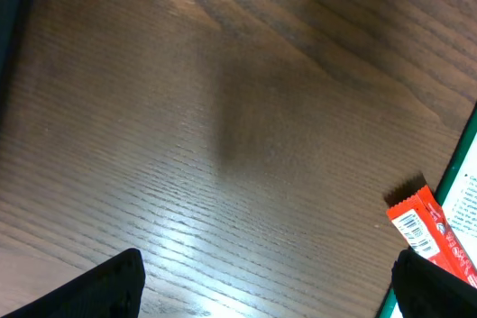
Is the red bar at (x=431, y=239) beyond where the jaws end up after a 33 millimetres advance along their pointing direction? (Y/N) Y
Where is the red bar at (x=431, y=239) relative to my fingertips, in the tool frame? 4 inches right; 2 inches down; 3 inches forward
